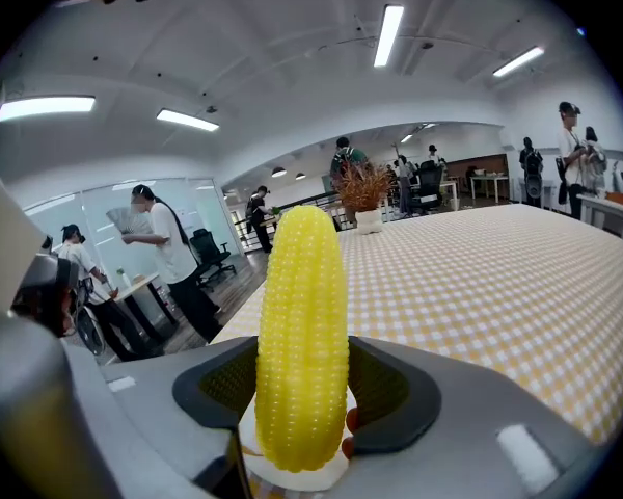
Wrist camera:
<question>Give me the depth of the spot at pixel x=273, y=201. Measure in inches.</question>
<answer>205.8 in</answer>
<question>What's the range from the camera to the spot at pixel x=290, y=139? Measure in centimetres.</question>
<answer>316.9 cm</answer>
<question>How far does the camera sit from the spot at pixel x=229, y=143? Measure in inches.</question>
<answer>132.4 in</answer>
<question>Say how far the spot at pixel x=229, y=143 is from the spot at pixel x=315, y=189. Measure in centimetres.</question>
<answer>282.9 cm</answer>
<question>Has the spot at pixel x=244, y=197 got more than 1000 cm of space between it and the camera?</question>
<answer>No</answer>
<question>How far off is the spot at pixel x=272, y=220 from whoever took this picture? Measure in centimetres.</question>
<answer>302.1 cm</answer>
